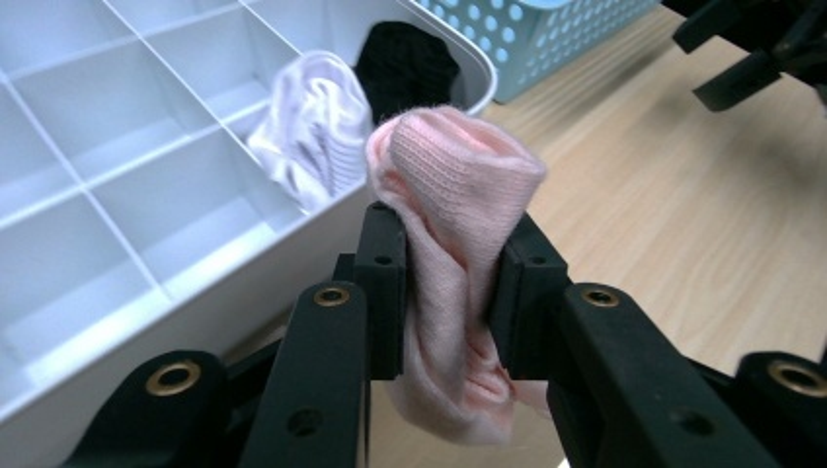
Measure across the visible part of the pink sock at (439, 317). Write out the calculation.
True size ~ 7.3 cm
Edge pixels: (428, 429), (461, 113)
Apparent size = sqrt((461 - 428)**2 + (429 - 113)**2) = 318 px
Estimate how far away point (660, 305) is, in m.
0.246
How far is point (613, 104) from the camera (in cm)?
34.2
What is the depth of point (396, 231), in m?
0.091
